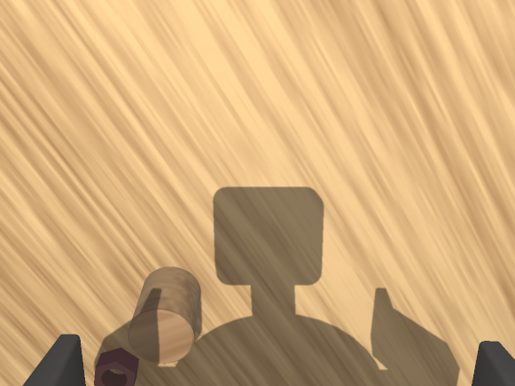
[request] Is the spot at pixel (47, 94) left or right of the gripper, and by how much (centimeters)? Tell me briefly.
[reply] That's 9 centimeters to the left.
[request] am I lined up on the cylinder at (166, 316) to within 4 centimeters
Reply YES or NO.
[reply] NO
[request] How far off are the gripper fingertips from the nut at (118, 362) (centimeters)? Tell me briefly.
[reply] It measures 16 centimeters.
